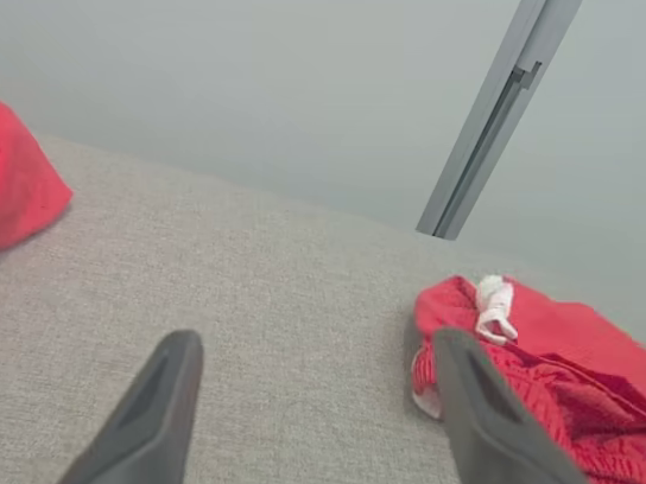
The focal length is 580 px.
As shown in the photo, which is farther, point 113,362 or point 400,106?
point 400,106

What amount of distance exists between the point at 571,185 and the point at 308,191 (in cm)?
36.7

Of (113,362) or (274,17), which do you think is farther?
(274,17)

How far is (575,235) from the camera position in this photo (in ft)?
2.801

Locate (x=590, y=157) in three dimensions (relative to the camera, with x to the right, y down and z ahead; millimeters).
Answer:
(361, -115, 795)

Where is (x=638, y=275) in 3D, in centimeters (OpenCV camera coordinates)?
(48.9, 5.1, 89.5)

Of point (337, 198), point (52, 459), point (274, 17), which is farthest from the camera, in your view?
point (337, 198)

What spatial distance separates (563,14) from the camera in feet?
2.318

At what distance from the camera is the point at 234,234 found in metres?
0.374

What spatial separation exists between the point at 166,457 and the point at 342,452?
0.573 ft

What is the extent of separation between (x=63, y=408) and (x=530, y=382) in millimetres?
197

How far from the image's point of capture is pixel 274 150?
73.4 cm

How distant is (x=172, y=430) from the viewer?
0.079 metres

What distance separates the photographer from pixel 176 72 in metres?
0.678

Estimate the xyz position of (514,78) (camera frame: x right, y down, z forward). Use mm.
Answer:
(238, -202, 741)

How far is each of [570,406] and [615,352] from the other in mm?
48

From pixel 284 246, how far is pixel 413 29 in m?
0.409

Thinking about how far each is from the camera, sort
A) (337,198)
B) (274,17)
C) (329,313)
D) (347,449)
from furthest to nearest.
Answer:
1. (337,198)
2. (274,17)
3. (329,313)
4. (347,449)

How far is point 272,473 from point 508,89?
0.650 m

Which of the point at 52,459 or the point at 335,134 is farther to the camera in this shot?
the point at 335,134

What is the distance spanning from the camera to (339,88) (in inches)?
27.86

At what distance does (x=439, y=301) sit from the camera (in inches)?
12.99

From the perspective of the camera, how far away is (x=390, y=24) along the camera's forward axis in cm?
67.9
